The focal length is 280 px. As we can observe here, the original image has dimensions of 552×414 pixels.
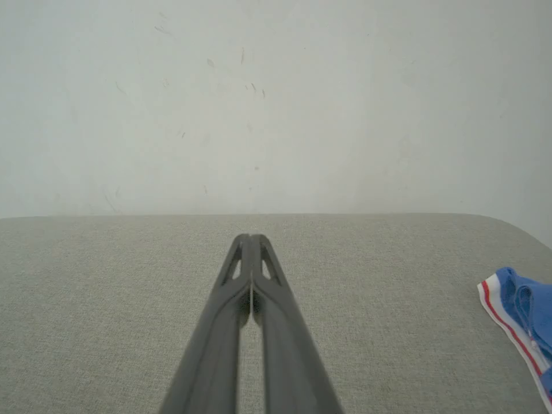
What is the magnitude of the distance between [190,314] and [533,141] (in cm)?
67.7

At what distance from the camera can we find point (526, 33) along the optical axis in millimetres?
475

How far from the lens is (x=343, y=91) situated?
0.536 m

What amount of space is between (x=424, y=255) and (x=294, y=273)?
17.0cm

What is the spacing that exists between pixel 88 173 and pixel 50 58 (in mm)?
252

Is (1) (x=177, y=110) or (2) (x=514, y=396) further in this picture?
(1) (x=177, y=110)

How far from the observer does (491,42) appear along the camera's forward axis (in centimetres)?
48.5

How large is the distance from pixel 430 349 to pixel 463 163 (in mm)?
464

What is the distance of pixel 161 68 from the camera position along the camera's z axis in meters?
0.532

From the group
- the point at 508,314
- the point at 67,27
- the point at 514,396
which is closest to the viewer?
the point at 514,396

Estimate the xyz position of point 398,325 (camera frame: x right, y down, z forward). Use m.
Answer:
(0.113, 0.110, 0.271)

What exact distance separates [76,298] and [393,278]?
361mm

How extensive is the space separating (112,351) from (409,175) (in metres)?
0.589

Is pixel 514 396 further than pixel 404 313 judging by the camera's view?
No

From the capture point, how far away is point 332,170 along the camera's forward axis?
0.611 metres

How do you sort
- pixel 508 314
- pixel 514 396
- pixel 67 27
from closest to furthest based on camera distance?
pixel 514 396 → pixel 508 314 → pixel 67 27

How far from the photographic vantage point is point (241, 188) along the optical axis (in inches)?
25.33

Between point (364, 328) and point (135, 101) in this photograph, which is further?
point (135, 101)

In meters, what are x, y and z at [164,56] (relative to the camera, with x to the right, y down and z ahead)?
(-0.214, -0.289, 0.523)

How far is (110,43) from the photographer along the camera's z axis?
20.24 inches

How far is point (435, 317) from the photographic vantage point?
0.280 meters

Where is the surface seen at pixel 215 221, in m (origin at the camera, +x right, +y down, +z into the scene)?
(-0.100, 0.023, 0.467)

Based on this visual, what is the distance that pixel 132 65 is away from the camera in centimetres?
53.2
